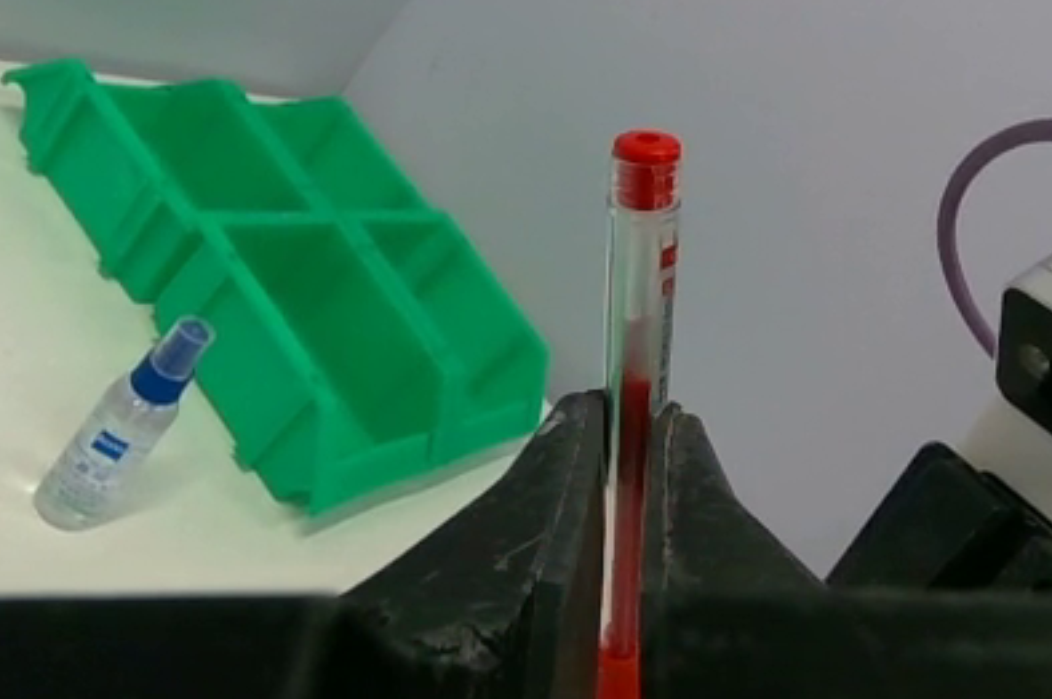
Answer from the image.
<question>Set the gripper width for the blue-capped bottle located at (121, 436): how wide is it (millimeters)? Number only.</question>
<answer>30</answer>
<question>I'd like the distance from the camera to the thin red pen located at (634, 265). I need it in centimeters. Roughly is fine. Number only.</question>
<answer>13</answer>
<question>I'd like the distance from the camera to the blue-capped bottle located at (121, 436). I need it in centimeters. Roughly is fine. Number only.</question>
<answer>47</answer>
